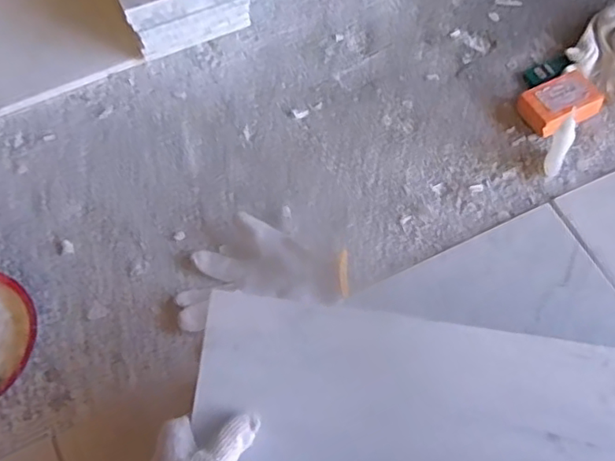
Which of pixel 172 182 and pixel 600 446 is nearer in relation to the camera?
pixel 600 446

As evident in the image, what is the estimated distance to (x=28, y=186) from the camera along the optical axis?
2.717 feet

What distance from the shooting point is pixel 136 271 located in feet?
2.46

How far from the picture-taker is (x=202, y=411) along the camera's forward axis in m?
0.51

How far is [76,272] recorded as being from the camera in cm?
75.6

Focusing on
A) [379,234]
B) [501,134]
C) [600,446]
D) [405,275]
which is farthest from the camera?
[501,134]

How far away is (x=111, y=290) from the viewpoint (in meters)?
0.74

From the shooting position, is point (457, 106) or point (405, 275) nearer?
point (405, 275)

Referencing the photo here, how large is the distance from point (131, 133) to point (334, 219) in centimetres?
29.8

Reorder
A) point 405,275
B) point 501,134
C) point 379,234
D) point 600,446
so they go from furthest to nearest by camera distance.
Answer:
point 501,134
point 379,234
point 405,275
point 600,446

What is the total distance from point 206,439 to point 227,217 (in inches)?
13.27

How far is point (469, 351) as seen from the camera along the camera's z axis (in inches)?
20.06

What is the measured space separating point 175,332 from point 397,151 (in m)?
0.36

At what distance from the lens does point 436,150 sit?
805 mm

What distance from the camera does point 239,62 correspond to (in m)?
0.91

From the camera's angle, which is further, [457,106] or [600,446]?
[457,106]

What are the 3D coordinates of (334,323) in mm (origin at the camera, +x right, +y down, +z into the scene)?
(24, 82, 527)

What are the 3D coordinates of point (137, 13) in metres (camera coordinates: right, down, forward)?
(-0.207, -0.263, 0.860)

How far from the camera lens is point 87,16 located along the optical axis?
975mm

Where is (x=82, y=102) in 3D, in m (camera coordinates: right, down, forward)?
(-0.290, -0.159, 0.890)

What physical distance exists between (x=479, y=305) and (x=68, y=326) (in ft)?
1.51

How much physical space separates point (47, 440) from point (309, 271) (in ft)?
1.06

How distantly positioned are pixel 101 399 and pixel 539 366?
0.45m
